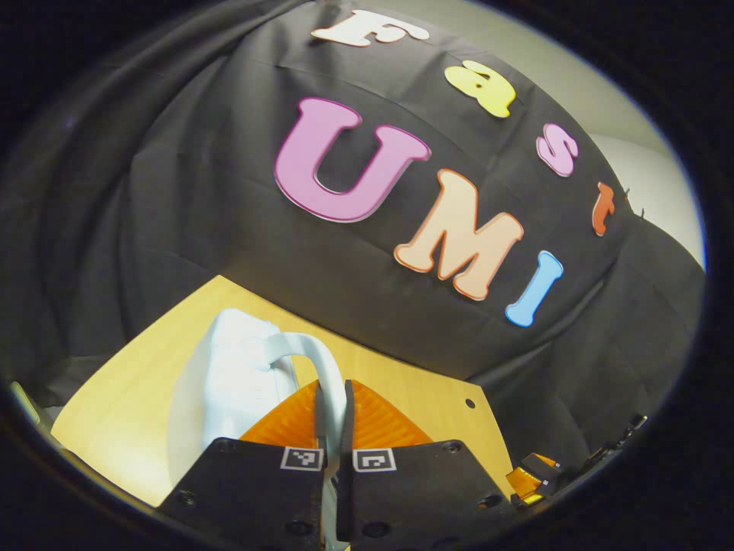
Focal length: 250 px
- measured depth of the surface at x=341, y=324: 70.4 centimetres.
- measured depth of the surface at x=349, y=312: 67.8 centimetres.
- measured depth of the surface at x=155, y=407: 22.1 centimetres.
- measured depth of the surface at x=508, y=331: 73.4 centimetres.
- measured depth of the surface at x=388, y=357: 74.1 centimetres.
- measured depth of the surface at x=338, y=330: 71.5 centimetres.
